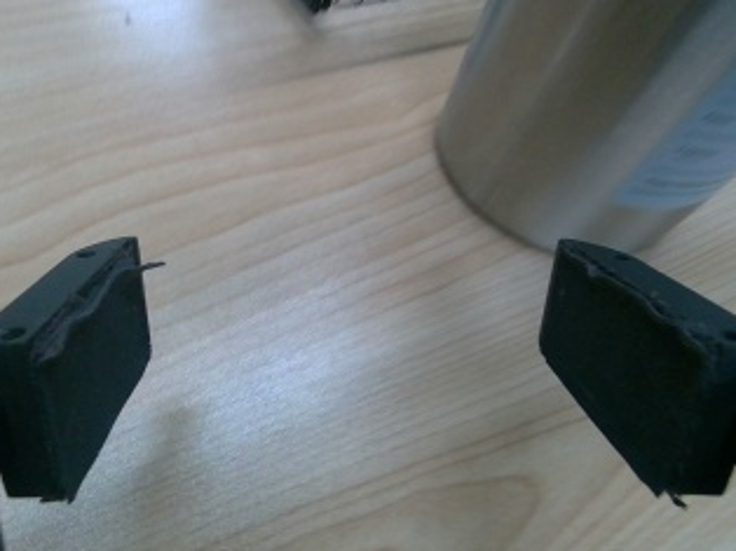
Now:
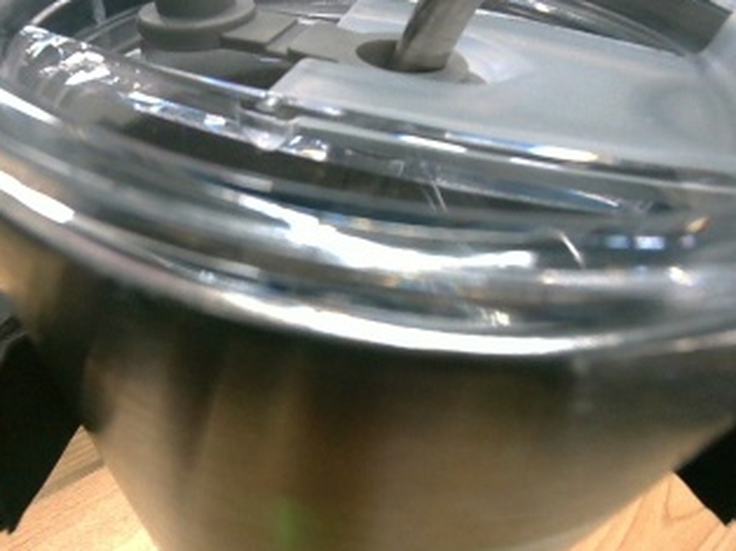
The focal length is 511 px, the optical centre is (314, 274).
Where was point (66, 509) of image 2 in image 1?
[339, 87]
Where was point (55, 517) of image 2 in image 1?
[329, 90]
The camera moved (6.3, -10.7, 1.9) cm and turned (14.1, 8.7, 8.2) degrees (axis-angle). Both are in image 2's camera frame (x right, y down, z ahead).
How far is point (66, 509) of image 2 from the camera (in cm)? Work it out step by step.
In image 1: (339, 87)
Lens distortion: small
Corrected for the turn = (339, 87) rotated by (-14.1, -8.7, -8.2) degrees = (245, 223)
Parallax in y = 223 - 509 = -286 px
Pixels from centre = 223 - 274 = -51 px
Depth = (focal length × move down - pixels from centre × move ahead) / parallax = (511 × (-10.7) - (-51) × 1.9) / (-286) = (-5467.7 - (-96.9)) / (-286) = -5370.8 / (-286) = 18.8 cm
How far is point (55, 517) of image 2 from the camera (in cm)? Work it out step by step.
In image 1: (329, 90)
Lens distortion: small
Corrected for the turn = (329, 90) rotated by (-14.1, -8.7, -8.2) degrees = (236, 227)
Parallax in y = 227 - 517 = -290 px
Pixels from centre = 227 - 274 = -47 px
Depth = (focal length × move down - pixels from centre × move ahead) / parallax = (511 × (-10.7) - (-47) × 1.9) / (-290) = (-5467.7 - (-89.3)) / (-290) = -5378.4 / (-290) = 18.5 cm
